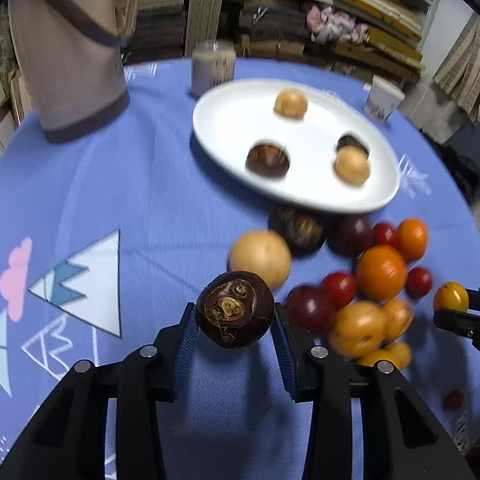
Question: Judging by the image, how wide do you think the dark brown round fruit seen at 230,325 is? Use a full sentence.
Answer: The breadth of the dark brown round fruit seen at 230,325 is about 4.1 centimetres.

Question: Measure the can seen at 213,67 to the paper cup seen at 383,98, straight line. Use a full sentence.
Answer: The can seen at 213,67 and the paper cup seen at 383,98 sit about 31.7 centimetres from each other.

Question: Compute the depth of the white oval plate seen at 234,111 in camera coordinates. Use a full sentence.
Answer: The white oval plate seen at 234,111 sits 26.2 centimetres from the camera.

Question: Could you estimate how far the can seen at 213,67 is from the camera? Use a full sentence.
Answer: The depth of the can seen at 213,67 is 23.7 centimetres.

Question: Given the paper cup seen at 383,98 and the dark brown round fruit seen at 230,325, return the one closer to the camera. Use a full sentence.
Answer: Looking at the paper cup seen at 383,98 and the dark brown round fruit seen at 230,325, the camera sits closer to the dark brown round fruit.

